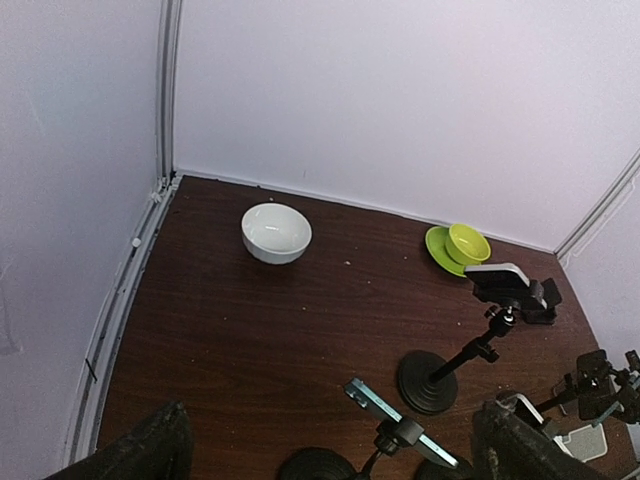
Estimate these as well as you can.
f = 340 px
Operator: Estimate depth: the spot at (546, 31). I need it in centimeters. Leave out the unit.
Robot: 48.2
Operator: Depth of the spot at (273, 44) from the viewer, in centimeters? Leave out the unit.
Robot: 52.2
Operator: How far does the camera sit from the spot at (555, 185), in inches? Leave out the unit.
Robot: 30.2
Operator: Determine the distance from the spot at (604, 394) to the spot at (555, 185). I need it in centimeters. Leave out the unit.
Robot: 61.4
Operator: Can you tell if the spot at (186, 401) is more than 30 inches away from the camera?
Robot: no
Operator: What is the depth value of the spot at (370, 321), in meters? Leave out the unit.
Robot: 0.566
